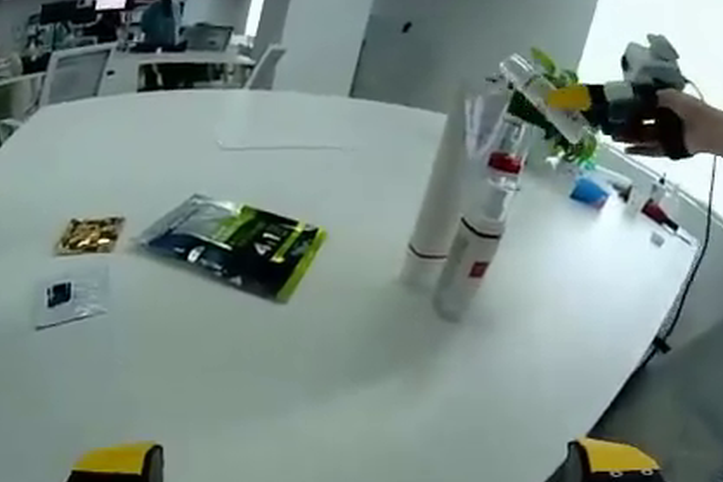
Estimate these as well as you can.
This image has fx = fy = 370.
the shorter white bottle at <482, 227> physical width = 31 mm
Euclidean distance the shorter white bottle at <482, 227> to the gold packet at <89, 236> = 345 mm
